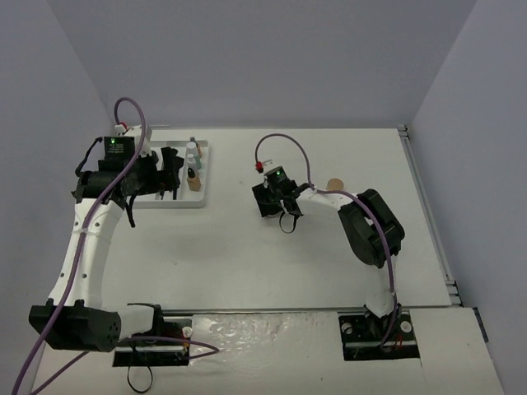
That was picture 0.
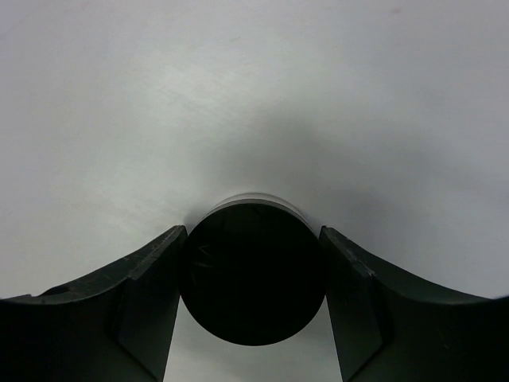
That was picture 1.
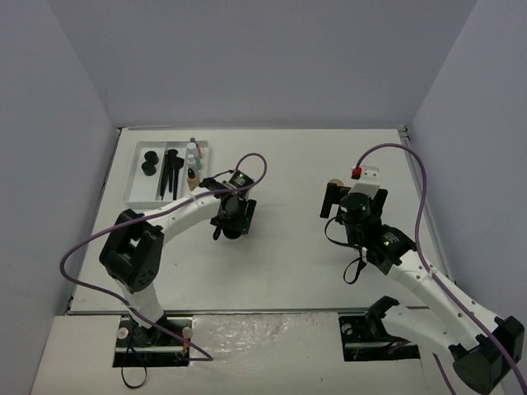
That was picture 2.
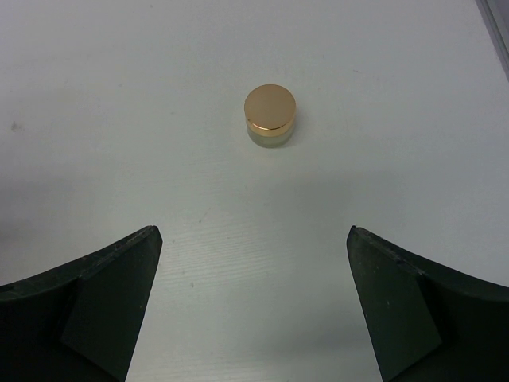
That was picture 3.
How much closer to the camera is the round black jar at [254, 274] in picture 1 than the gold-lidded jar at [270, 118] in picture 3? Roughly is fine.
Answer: 202 millimetres
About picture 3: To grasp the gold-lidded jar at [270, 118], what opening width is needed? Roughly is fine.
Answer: 53 millimetres
